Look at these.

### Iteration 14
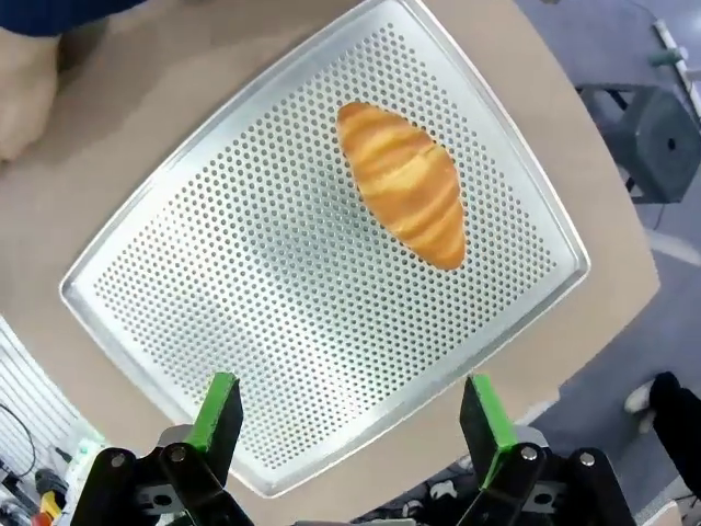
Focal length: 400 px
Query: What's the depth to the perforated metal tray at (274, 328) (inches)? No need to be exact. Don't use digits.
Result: Thirteen inches
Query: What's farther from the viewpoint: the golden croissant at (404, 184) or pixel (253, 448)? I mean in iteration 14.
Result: Pixel (253, 448)

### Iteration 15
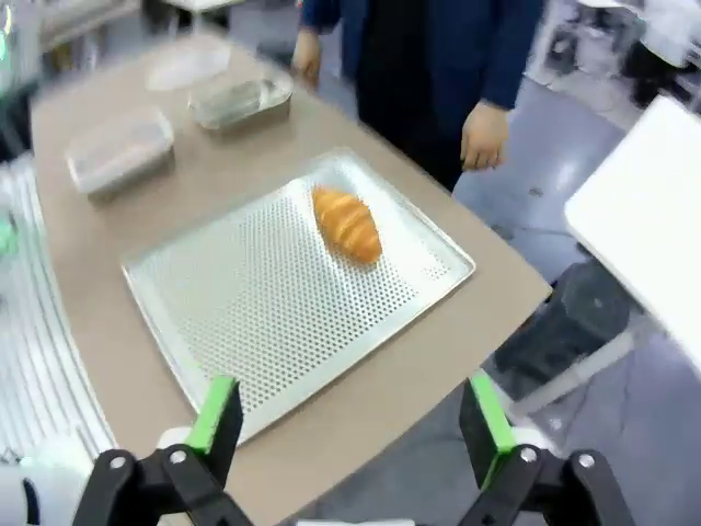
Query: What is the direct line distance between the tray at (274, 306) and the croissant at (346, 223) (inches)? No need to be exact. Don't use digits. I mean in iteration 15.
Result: Six inches
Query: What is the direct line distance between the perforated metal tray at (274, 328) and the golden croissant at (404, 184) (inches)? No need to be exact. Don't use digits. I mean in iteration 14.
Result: Six inches
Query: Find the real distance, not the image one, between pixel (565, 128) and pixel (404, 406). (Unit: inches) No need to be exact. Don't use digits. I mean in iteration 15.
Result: One hundred seven inches
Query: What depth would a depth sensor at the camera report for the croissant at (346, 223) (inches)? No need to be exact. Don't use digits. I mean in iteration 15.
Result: Twenty-one inches
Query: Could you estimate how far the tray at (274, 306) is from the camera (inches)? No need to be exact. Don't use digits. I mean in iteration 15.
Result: Twenty inches
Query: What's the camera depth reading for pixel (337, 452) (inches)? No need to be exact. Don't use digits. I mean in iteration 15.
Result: Sixteen inches
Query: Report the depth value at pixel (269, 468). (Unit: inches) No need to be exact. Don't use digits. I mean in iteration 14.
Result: Fifteen inches
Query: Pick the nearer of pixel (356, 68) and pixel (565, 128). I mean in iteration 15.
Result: Pixel (356, 68)
